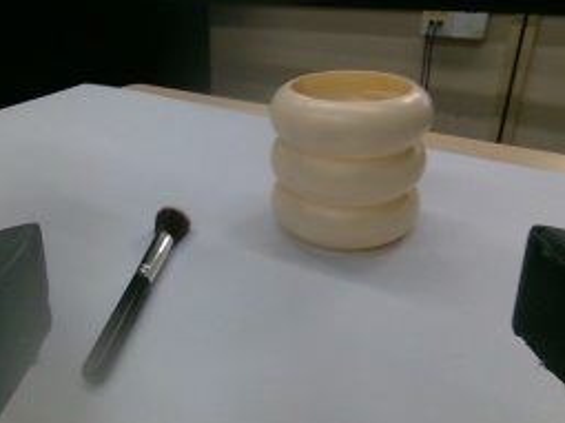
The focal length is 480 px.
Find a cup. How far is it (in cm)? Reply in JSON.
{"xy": [353, 160], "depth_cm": 28.7}
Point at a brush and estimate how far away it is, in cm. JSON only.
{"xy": [138, 280], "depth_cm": 28.6}
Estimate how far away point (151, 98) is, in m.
0.664
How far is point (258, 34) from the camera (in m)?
1.747
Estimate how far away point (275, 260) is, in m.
0.314
